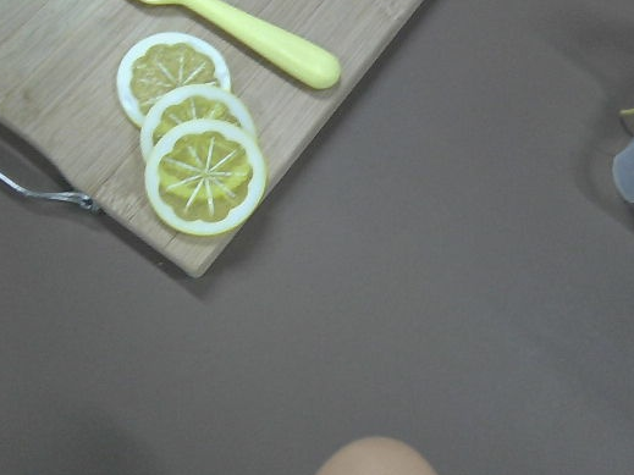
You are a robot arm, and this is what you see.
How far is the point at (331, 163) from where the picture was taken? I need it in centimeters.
32 cm.
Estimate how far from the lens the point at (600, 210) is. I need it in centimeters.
33 cm.
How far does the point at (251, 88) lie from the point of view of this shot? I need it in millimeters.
309 mm.
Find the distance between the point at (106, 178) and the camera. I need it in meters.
0.29 m.
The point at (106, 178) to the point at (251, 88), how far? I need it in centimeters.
9 cm.
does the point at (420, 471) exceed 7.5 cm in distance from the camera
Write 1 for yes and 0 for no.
1
